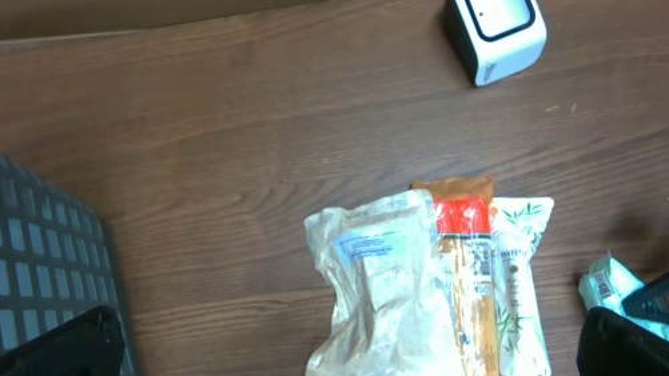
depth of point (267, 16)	23 inches
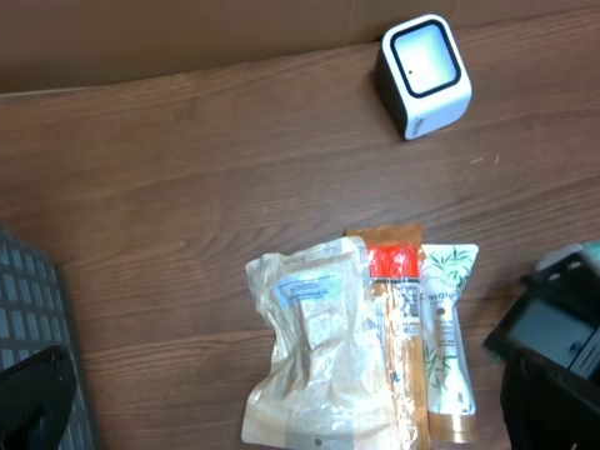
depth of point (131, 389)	19 inches
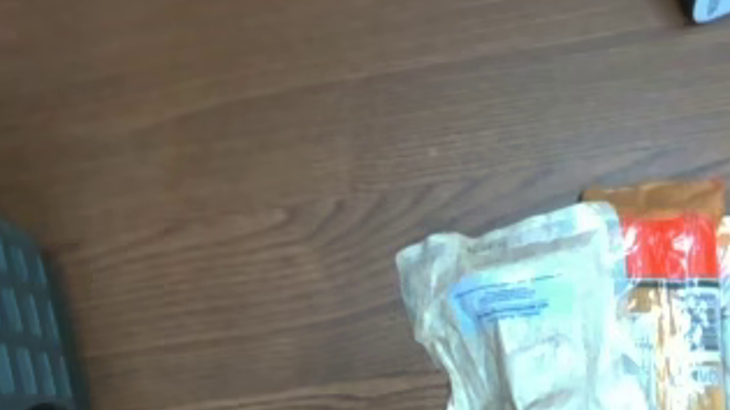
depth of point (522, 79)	21 inches
